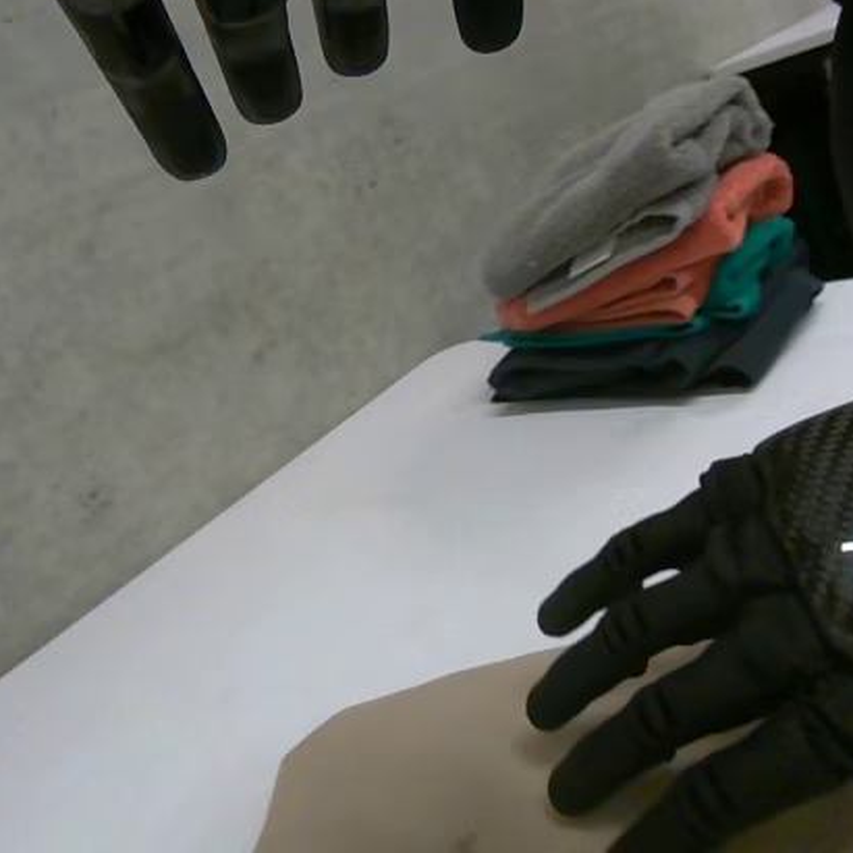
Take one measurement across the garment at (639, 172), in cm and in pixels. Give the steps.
Real span ~ 22.6 cm
Edge pixels: (490, 247), (762, 111)
Apparent span = sqrt((762 - 490)**2 + (247 - 111)**2) = 304 px
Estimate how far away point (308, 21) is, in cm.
87.2
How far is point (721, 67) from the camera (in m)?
1.701
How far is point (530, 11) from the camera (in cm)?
119.8
